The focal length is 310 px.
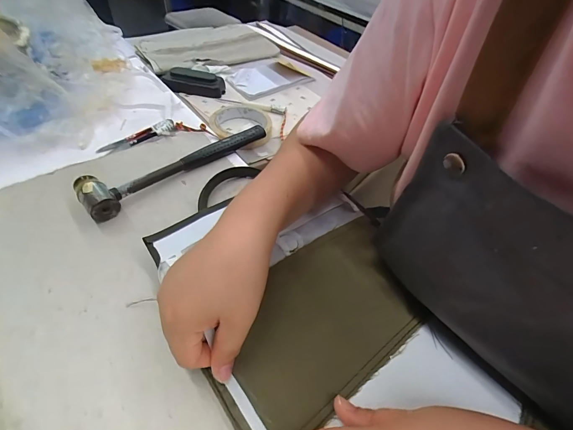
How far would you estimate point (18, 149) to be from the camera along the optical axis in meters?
0.39

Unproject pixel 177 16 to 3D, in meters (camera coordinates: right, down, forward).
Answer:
(-0.569, -1.032, 1.631)

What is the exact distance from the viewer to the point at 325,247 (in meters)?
0.32

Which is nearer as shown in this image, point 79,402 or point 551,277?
point 551,277

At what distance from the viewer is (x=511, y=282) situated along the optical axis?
176 millimetres

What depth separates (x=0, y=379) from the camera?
235 millimetres

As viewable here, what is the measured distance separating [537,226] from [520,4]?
0.11m

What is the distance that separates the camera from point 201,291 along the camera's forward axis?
204 millimetres

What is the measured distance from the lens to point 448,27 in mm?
178

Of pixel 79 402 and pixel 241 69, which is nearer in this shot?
pixel 79 402

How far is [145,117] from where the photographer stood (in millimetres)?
469

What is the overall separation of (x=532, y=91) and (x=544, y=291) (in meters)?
0.10

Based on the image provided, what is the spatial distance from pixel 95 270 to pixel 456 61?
33.7 centimetres

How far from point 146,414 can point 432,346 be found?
229 mm

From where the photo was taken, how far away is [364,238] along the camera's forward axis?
1.111 ft

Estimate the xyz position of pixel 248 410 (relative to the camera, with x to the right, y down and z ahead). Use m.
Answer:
(-0.028, 0.142, 0.227)

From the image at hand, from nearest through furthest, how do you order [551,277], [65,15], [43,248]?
[551,277] < [43,248] < [65,15]

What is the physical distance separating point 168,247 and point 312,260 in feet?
0.47

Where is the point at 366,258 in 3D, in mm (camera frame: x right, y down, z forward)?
(83, 45, 324)

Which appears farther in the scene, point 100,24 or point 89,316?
point 100,24

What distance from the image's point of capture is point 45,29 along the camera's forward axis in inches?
21.67

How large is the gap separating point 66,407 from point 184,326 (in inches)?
4.49

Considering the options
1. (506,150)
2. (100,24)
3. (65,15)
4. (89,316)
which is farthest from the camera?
(100,24)
